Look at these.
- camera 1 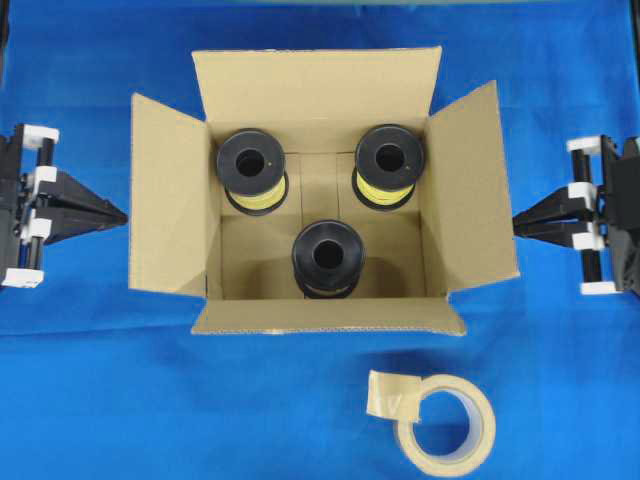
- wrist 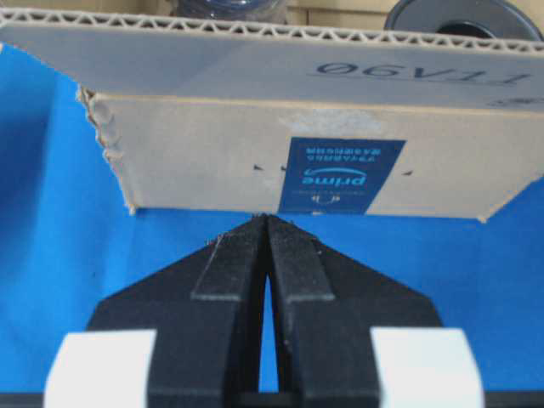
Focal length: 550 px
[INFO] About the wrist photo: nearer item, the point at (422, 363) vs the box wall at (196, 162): The point at (422, 363).
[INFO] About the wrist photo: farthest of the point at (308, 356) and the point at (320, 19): The point at (320, 19).
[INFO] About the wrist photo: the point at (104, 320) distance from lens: 8.9 cm.
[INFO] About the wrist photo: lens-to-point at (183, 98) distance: 21.5 cm.
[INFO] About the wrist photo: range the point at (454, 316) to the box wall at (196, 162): 16.0 cm.
